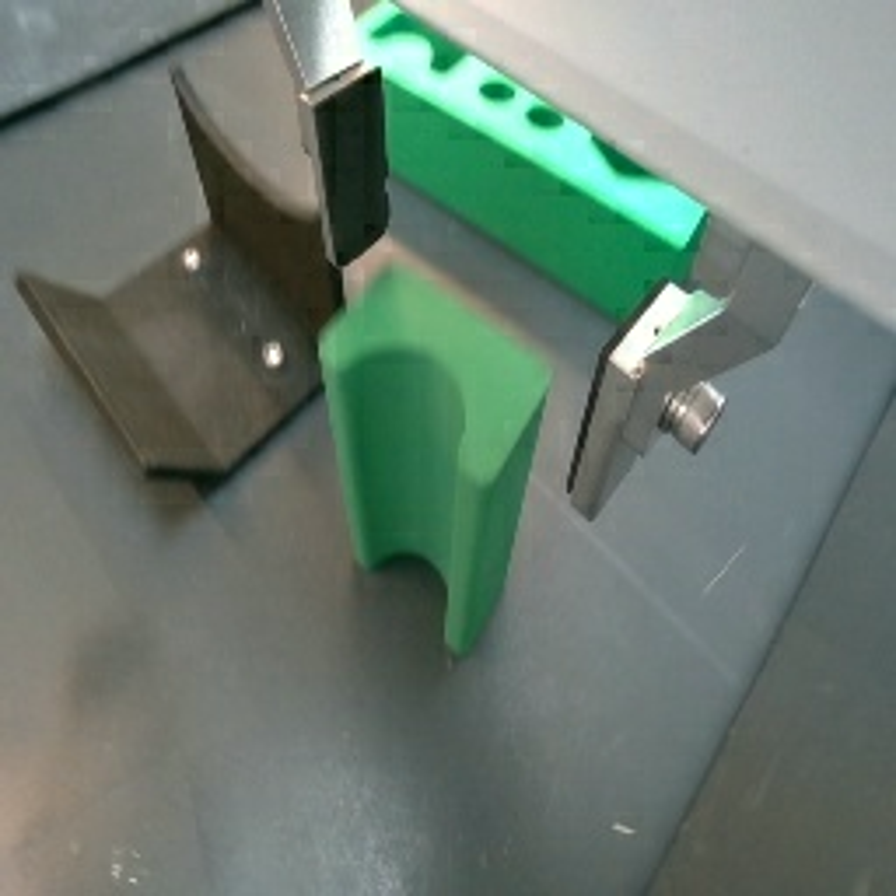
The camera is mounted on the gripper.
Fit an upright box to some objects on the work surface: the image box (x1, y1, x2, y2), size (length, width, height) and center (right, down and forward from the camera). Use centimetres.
green plastic block: [322, 266, 550, 654], [6.0, 3.7, 10.1], [-0.5, 1.2, 19.3] cm

